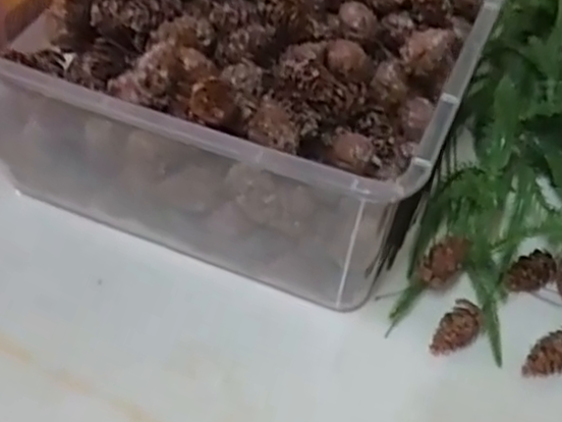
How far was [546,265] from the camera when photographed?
16.87 inches

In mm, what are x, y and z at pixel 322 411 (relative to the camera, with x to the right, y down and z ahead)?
(23, 112, 399)

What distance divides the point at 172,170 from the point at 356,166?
9.9 cm

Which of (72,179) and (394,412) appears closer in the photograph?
(394,412)

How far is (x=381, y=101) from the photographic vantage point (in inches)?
16.54

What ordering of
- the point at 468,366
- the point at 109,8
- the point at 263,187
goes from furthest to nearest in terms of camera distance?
the point at 109,8, the point at 468,366, the point at 263,187

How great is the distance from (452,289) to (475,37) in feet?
0.513

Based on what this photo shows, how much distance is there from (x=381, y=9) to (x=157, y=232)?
0.196m

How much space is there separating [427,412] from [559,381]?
0.079 m

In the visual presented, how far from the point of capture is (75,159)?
0.433 meters

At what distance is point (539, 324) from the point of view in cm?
42.4

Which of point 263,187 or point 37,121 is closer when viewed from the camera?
point 263,187

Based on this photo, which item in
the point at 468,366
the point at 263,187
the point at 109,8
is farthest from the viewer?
the point at 109,8

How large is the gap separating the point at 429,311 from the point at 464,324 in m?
0.029

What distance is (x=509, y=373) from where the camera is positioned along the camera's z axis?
0.405 m

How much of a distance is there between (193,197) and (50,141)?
0.098m

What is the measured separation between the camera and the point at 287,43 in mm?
440

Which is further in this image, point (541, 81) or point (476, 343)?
point (541, 81)

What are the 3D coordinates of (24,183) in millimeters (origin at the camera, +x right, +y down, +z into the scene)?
(-160, -16, 471)

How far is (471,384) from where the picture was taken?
0.402 meters

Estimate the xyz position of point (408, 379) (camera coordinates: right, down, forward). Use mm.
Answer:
(74, 97, 406)

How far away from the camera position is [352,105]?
415 mm

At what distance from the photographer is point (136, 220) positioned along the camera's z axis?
452mm
